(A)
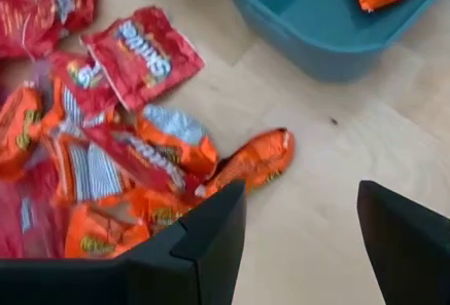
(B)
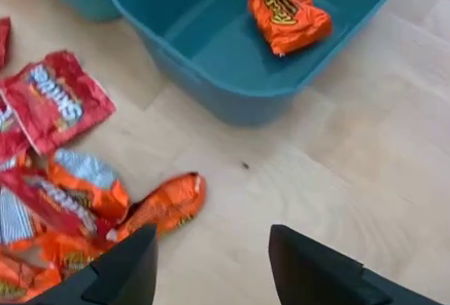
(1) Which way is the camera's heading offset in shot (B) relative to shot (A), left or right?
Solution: right
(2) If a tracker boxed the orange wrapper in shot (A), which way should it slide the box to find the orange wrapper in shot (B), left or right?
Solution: left
